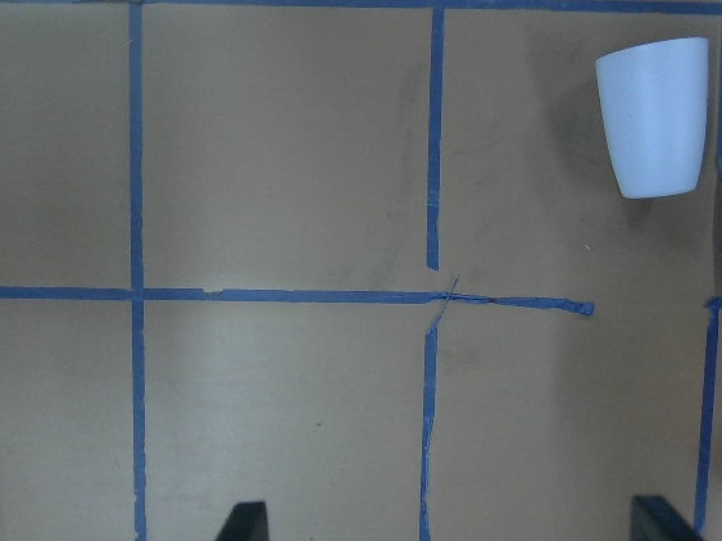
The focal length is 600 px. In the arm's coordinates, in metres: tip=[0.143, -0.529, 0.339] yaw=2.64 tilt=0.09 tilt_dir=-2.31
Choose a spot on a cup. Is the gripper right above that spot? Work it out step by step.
Cup: at (653, 83)
Spot straight below the gripper: (411, 360)
Offset right in the image: about 0.172 m
Offset up in the image: about 0.202 m
Image right, in the arm's axes = (cos(yaw), sin(yaw)) = (cos(2.64), sin(2.64)) = (-0.877, 0.481)
Image up, in the arm's axes = (-sin(yaw), cos(yaw)) = (-0.481, -0.877)
Move = offset right * image right + offset up * image up = 0.172 * (-0.877, 0.481) + 0.202 * (-0.481, -0.877) = (-0.248, -0.094) m
Target = tip + move = (0.143, -0.529) + (-0.248, -0.094) = (-0.105, -0.623) m
Distance to move = sqrt((-0.248)^2 + (-0.094)^2) = 0.265 m
Lined up (within 0.02 m)? 0.265 >= 0.02, so no
